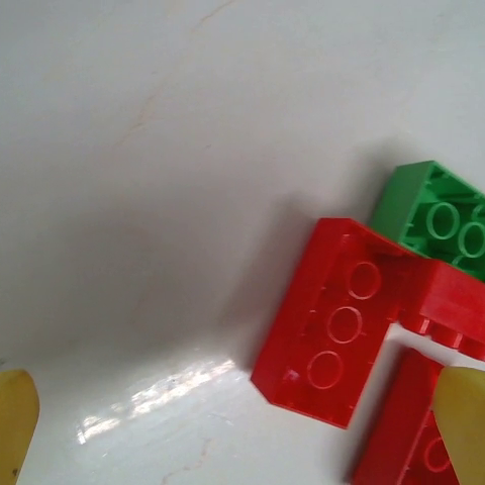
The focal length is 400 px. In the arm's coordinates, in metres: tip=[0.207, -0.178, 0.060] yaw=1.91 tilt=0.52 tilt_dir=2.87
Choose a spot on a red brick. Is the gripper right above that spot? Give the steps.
Red brick: at (333, 323)
Spot straight below the gripper: (193, 339)
Offset right in the image ≈ 0.042 m
Offset up in the image ≈ 0.007 m
Image right, in the arm's axes = (cos(yaw), sin(yaw)) = (cos(1.91), sin(1.91)) = (-0.333, 0.943)
Image up, in the arm's axes = (-sin(yaw), cos(yaw)) = (-0.943, -0.333)
Move = offset right · image right + offset up · image up = 0.042 · (-0.333, 0.943) + 0.007 · (-0.943, -0.333) = (-0.021, 0.037) m
Target = tip + move = (0.207, -0.178) + (-0.021, 0.037) = (0.186, -0.141) m
Length of the move = √((-0.021)² + 0.037²) = 0.043 m
Lined up (within 0.02 m)? 0.043 ≥ 0.02, so no
